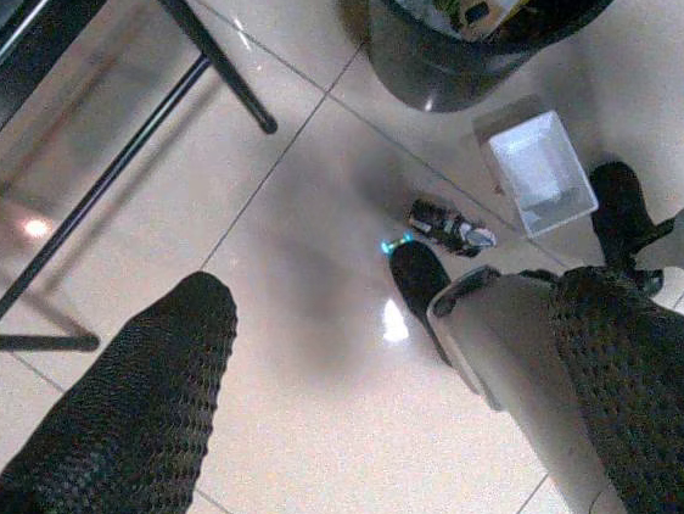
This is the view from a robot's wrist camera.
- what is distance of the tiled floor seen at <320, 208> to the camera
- The z-distance from the camera to the tiled floor seen at <320, 208> is 646 mm.
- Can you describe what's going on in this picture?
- The camera looks down at a shiny pale tiled floor, with two dark textured gripper fingers reaching in from the bottom. Someone in light trousers and dark shoes stands on the right, near a small dark and silvery object and a whitish open container. A large dark round container stands at the top, and the dark metal legs of some furniture are on the left.
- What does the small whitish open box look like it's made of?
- Translucent plastic
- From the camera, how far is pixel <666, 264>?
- The camera is separated from pixel <666, 264> by 532 mm.
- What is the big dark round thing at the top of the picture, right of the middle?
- A dark bin or bucket
